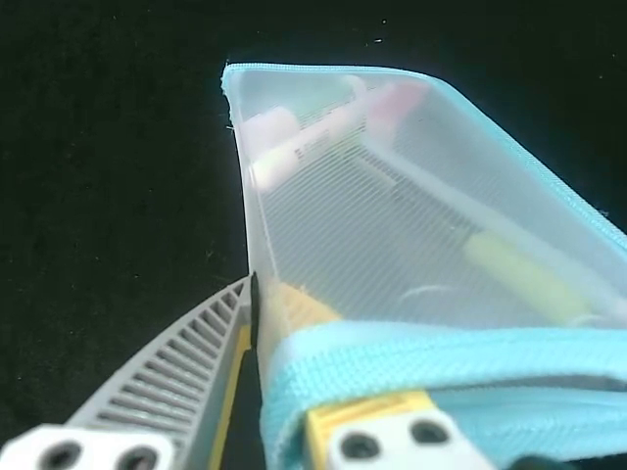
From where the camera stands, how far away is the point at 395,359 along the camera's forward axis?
8.9 cm

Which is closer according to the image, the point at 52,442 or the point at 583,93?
the point at 52,442

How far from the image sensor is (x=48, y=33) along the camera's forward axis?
10.16 inches

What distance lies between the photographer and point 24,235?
0.25 meters

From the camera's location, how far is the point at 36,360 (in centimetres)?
24.2

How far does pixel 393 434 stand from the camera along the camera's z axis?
0.07 m

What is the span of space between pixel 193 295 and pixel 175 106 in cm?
11.0

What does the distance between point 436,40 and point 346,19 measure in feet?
0.19

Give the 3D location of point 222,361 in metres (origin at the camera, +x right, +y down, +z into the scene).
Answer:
(-0.019, 0.031, 0.104)

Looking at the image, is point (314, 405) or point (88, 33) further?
point (88, 33)

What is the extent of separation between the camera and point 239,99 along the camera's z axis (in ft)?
0.86

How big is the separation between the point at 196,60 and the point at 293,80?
0.06 m

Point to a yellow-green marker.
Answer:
[524,274]

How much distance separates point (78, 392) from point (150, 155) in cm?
13.6

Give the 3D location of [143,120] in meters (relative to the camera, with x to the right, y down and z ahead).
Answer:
(-0.092, -0.063, 0.259)

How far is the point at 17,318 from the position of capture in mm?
243

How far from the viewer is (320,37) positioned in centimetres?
27.5
